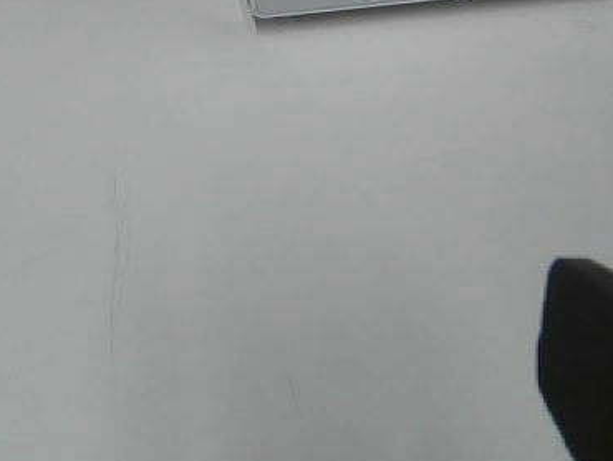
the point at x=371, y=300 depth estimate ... 42 cm
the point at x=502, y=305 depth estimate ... 42 cm
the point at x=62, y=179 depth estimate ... 47 cm
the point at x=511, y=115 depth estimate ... 50 cm
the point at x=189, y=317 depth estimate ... 42 cm
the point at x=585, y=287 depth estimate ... 12 cm
